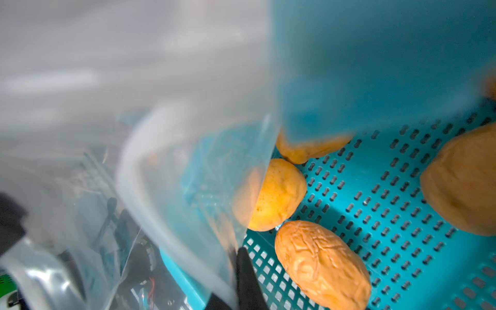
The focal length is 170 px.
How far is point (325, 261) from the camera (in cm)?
15.5
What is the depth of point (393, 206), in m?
0.17
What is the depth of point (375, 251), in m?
0.18
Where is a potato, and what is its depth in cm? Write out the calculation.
Location: (329, 273)
Opposite edges: (301, 290), (345, 244)
Apparent size = √((345 − 301)² + (290 − 244)²) = 64 px
Actual size ≈ 5.8 cm
Distance = focal length × actual size ÷ apparent size = 170 × 5.8 ÷ 64 = 15.4 cm
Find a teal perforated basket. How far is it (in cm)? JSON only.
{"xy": [431, 265], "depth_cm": 15.8}
